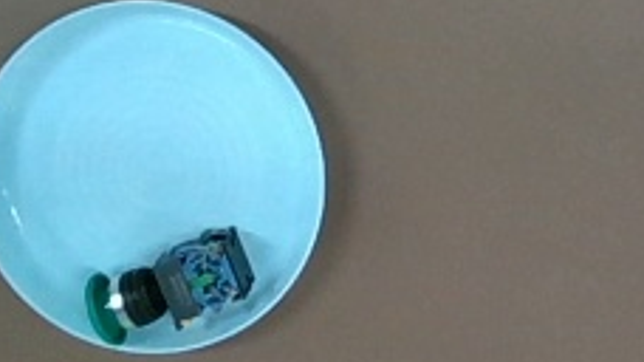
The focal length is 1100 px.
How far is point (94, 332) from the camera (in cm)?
56.6
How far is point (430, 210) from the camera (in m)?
0.574
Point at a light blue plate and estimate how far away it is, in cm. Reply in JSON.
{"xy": [139, 125], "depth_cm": 57.5}
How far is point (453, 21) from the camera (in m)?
0.564
